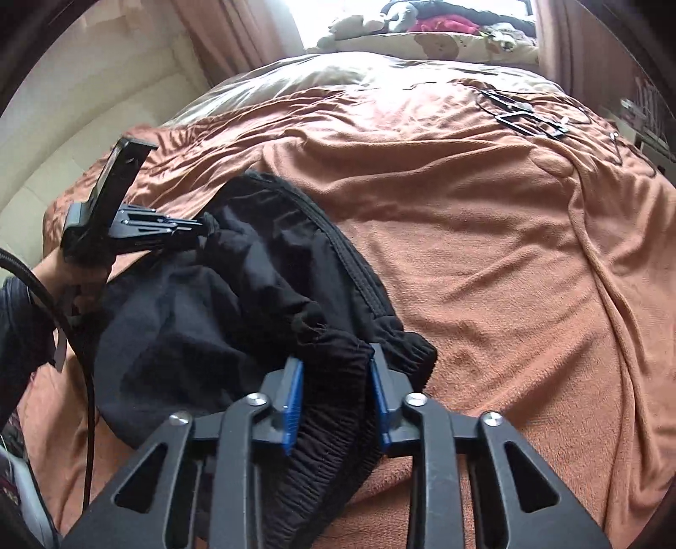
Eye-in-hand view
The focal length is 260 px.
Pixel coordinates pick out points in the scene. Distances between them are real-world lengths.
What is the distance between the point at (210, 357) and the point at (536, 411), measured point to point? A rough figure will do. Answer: 202 mm
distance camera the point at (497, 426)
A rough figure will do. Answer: 61 mm
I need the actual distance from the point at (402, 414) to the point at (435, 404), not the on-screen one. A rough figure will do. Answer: 10 mm
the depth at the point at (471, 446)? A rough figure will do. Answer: 63 mm
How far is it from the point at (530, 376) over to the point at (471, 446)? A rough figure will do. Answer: 106 mm
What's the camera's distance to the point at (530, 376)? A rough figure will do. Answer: 130 mm
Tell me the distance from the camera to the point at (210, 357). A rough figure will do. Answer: 143 mm
